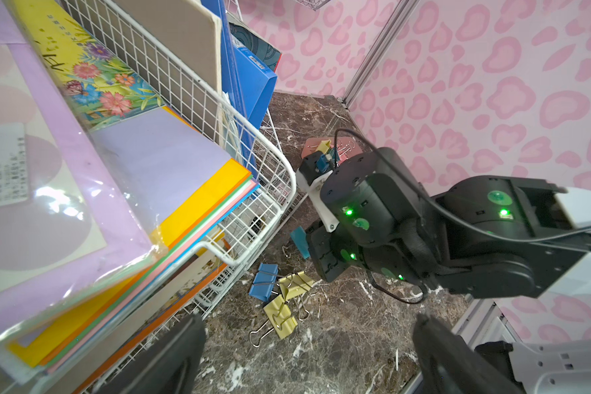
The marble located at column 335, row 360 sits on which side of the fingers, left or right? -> right
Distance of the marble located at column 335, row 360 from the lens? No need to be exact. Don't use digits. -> three hundred fifty-three millimetres
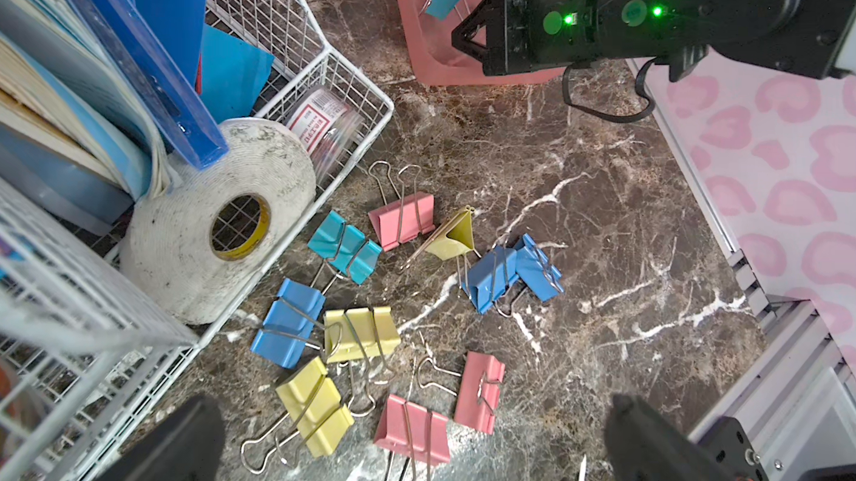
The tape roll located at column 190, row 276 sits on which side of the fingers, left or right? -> left
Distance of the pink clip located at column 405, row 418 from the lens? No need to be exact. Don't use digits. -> two hundred ninety-seven millimetres
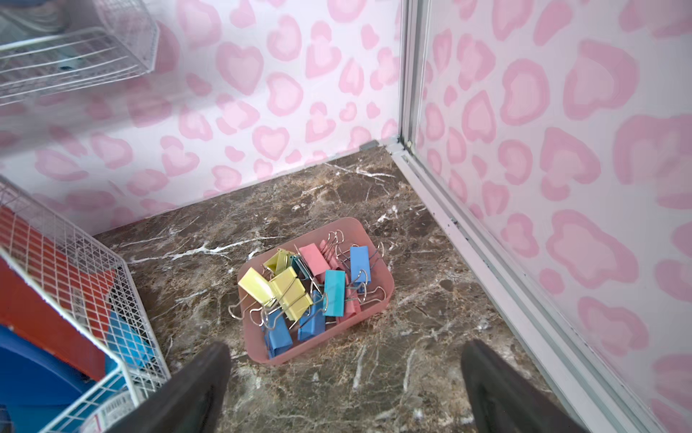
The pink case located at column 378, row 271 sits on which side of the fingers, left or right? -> right
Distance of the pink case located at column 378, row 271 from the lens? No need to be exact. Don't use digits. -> three hundred seventeen millimetres
